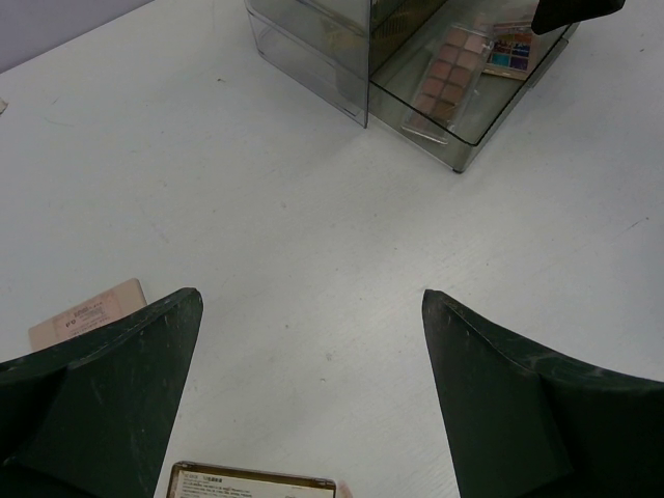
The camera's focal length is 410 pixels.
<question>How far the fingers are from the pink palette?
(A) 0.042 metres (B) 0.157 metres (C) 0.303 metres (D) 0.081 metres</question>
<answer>C</answer>
